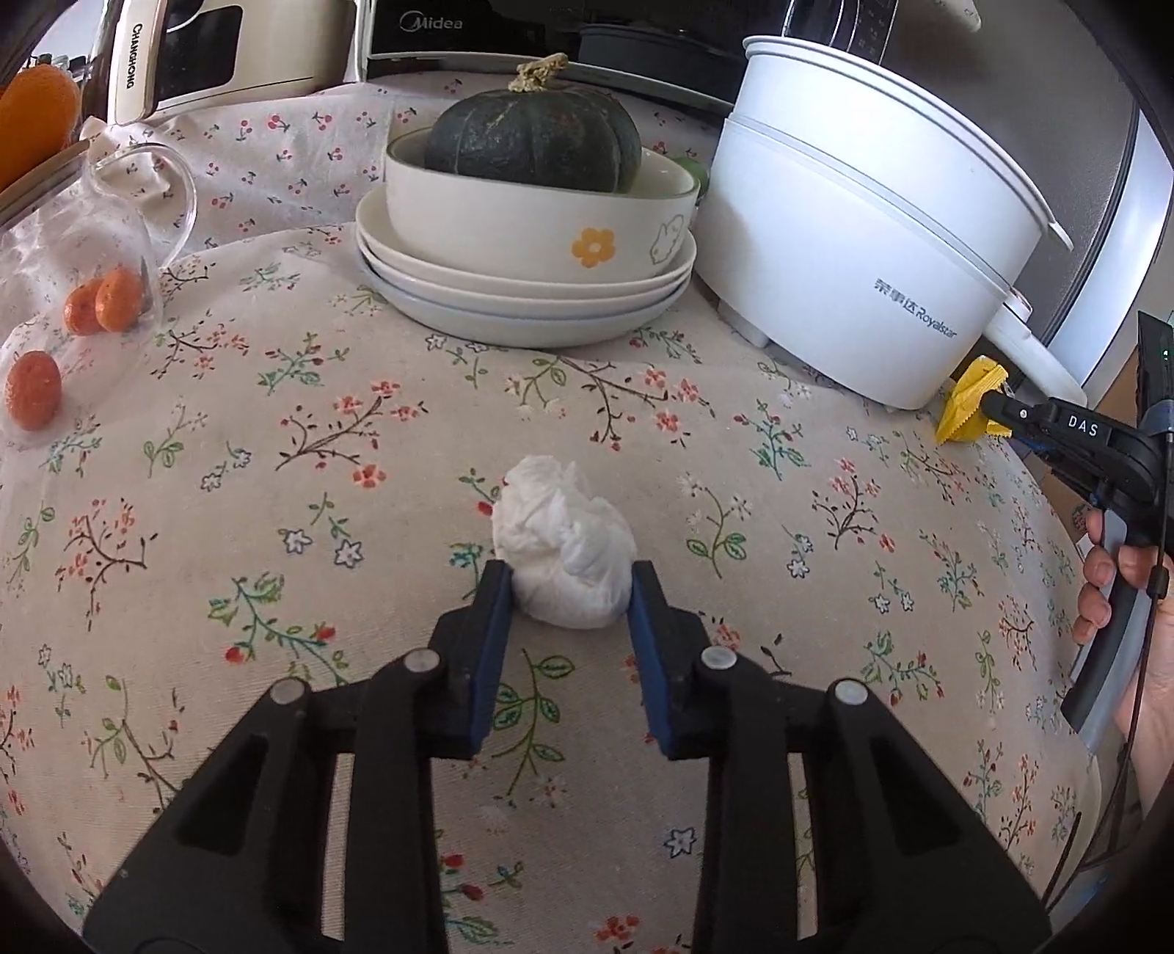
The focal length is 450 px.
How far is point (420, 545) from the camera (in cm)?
12.9
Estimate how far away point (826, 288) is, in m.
0.188
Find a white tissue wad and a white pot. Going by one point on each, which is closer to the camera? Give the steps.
White tissue wad: at (569, 548), depth ≈ 10.8 cm
White pot: at (817, 260), depth ≈ 18.4 cm
Compare the depths: 10.8 < 18.4
Answer: white tissue wad
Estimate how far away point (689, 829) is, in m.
0.088
